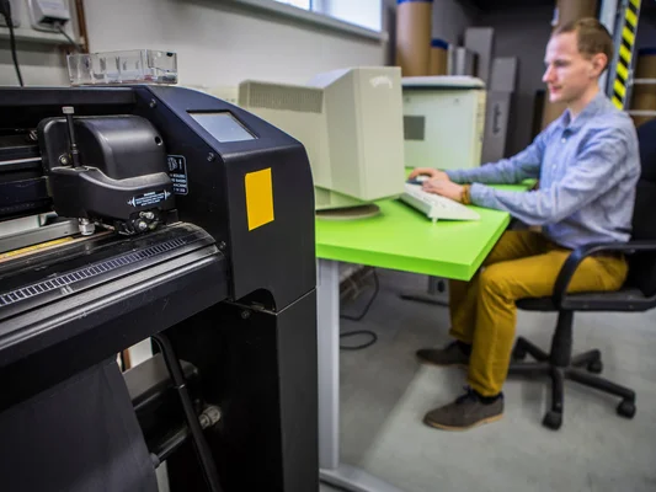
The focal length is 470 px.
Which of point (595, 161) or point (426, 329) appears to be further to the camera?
point (426, 329)

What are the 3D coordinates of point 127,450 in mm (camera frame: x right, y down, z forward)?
(-310, 317, 738)

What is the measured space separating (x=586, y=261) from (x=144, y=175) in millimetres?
1441

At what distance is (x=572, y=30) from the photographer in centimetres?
158

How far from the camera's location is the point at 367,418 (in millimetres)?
1714

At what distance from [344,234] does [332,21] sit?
1291 mm

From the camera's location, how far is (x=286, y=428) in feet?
2.87

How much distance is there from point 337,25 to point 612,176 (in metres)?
1.35

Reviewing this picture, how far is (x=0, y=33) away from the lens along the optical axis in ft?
3.16

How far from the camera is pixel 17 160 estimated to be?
593mm

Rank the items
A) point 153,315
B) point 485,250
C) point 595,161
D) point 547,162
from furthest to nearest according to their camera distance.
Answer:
point 547,162, point 595,161, point 485,250, point 153,315

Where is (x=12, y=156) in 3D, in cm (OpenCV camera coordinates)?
(-39, -11, 59)

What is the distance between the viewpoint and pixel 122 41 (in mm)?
1268

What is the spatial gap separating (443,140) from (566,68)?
0.62 meters

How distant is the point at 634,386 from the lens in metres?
1.86

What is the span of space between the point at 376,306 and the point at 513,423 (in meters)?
1.08

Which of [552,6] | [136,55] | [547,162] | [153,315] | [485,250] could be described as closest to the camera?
[153,315]

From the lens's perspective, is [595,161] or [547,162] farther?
[547,162]

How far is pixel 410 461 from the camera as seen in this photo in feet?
4.95

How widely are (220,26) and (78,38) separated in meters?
0.58

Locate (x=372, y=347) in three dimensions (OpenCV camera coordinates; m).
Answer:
(0.21, 0.48, 2.20)

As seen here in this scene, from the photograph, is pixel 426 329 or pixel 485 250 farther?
pixel 426 329

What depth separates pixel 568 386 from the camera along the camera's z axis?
1.86 meters
